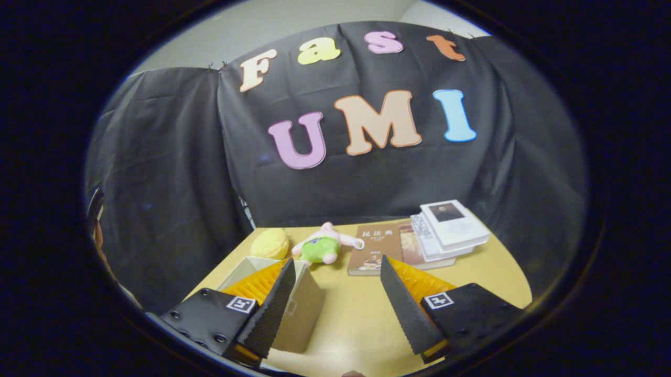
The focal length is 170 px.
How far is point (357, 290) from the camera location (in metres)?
0.43

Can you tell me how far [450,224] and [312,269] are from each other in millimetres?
504

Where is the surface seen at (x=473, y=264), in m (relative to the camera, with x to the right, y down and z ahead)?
(0.426, 0.256, 0.380)

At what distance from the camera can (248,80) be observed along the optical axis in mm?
745

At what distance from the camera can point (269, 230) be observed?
695 millimetres

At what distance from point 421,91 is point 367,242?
2.738 feet

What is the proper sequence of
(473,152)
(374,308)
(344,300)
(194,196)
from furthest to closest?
(194,196) > (473,152) > (344,300) > (374,308)

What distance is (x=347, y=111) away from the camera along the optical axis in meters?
0.74

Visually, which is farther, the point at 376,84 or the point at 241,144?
the point at 241,144

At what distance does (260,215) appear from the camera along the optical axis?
105.6 centimetres

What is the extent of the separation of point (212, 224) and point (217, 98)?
3.273ft

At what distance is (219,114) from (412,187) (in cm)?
132.2

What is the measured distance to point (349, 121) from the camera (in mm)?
755

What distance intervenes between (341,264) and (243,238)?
0.84m

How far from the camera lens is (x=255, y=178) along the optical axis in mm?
968

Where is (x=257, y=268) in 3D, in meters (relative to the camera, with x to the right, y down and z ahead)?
(-0.248, 0.254, 0.428)

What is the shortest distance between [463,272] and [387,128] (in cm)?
74.0

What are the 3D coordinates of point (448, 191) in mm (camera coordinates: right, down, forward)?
(557, -19, 754)

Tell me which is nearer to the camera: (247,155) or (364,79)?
(364,79)

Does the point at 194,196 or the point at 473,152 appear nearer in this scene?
the point at 473,152

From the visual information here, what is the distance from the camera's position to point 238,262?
0.64 meters

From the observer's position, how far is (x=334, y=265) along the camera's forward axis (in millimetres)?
559

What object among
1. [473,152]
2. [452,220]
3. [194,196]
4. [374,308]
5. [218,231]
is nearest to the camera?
[374,308]
